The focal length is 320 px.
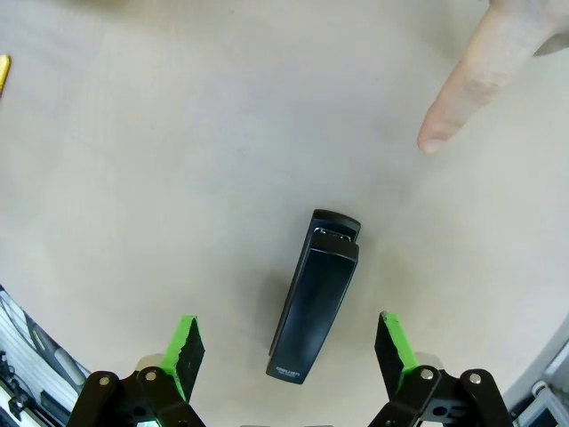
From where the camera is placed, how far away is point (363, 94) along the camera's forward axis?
7.62 inches

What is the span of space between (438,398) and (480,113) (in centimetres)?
18.5

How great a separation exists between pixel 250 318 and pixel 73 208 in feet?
0.598

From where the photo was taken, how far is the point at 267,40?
194 millimetres

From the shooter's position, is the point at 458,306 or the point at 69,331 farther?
the point at 69,331

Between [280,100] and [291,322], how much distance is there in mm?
139

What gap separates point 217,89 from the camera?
0.206 meters

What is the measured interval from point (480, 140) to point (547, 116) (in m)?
0.068

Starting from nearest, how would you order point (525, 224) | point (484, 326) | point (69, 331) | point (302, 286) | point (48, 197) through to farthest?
point (302, 286) → point (525, 224) → point (484, 326) → point (48, 197) → point (69, 331)

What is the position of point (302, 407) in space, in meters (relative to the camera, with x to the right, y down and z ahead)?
(0.016, 0.163, 0.251)

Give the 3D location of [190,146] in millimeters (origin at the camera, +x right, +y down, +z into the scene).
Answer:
(-66, -53, 217)

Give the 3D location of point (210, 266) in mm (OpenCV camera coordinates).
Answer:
(-55, 33, 234)

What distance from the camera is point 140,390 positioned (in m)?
0.086

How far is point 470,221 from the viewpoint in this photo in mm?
200

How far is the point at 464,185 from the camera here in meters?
0.196

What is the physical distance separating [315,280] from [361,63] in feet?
0.459

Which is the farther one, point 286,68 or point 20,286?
point 20,286

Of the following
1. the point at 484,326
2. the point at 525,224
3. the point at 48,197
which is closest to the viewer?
the point at 525,224

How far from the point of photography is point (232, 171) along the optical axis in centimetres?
21.6

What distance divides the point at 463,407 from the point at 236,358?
202 mm

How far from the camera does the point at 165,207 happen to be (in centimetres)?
22.9

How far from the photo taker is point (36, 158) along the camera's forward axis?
240 mm

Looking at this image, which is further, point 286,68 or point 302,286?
point 286,68
